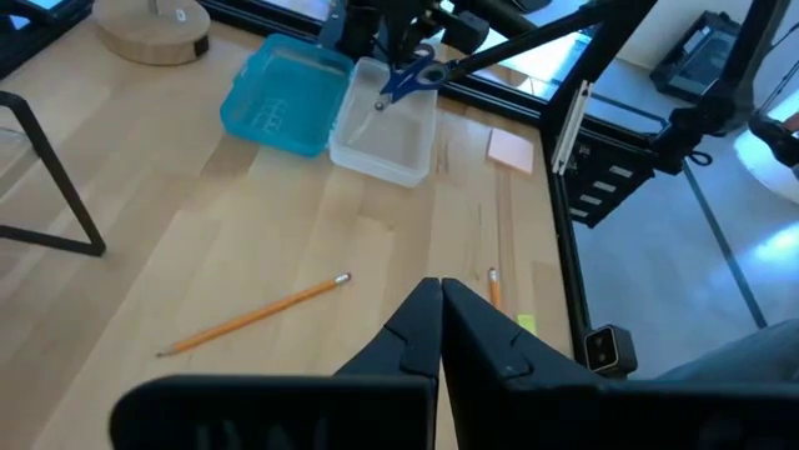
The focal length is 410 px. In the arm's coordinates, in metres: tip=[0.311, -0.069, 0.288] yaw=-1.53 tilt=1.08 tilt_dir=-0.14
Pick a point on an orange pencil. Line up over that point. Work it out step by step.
Orange pencil: pixel (242, 320)
Where the gripper would land: below the picture
Gap right in the picture: about -0.076 m
Gap up in the picture: about 0.122 m
Picture right, in the arm's axes = (cos(yaw), sin(yaw)) = (cos(-1.53), sin(-1.53)) = (0.041, -0.999)
Picture up, in the arm's axes = (-sin(yaw), cos(yaw)) = (0.999, 0.041)
Move = gap right * picture right + gap up * picture up = -0.076 * (0.041, -0.999) + 0.122 * (0.999, 0.041) = (0.119, 0.081) m
Target = tip + move = (0.311, -0.069) + (0.119, 0.081) = (0.430, 0.012) m
Length of the move = sqrt(0.119^2 + 0.081^2) = 0.144 m
Lined up already (within 0.02 m)? 0.144 >= 0.02, so no
